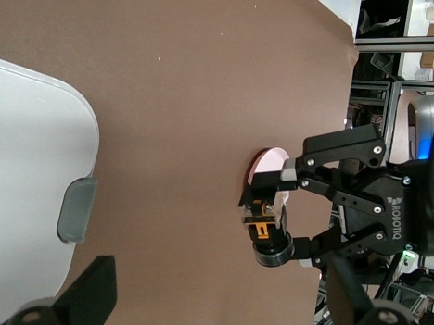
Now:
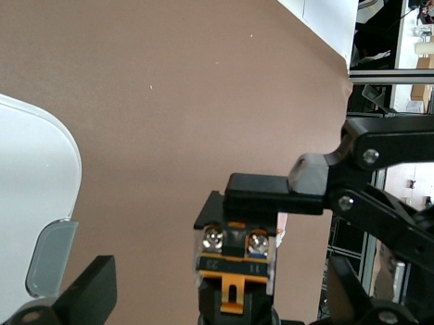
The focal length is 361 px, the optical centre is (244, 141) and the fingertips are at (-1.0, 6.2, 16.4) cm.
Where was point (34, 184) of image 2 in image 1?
[59, 147]
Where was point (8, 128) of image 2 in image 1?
[34, 98]
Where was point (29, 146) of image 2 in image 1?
[53, 114]
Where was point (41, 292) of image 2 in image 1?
[70, 237]
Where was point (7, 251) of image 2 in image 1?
[39, 205]
